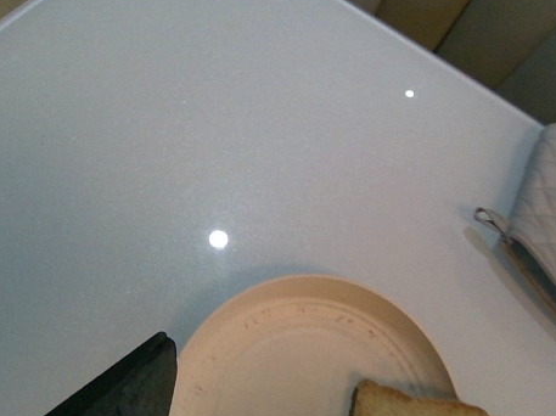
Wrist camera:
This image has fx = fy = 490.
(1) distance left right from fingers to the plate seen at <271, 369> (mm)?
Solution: Left: 50 mm.
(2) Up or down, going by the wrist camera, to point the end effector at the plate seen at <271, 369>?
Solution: Down.
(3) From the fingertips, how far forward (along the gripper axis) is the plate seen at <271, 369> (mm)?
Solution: About 184 mm.
